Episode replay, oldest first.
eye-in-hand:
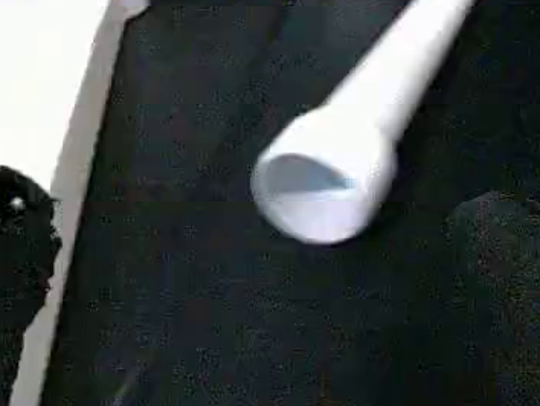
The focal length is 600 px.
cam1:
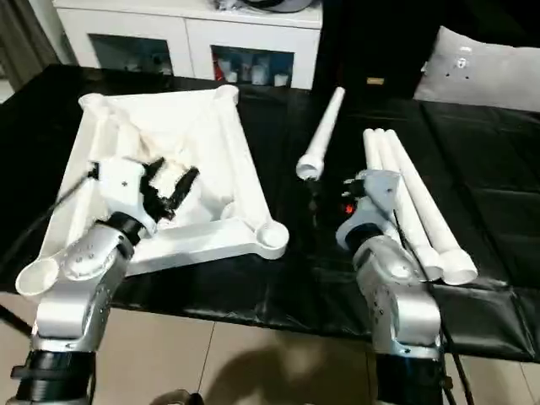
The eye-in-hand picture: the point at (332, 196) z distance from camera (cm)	27.7
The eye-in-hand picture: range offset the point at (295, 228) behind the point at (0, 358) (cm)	19.9
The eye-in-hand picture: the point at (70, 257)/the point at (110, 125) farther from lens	point at (110, 125)
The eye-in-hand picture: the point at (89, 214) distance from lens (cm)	30.5
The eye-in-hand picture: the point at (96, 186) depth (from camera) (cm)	32.5
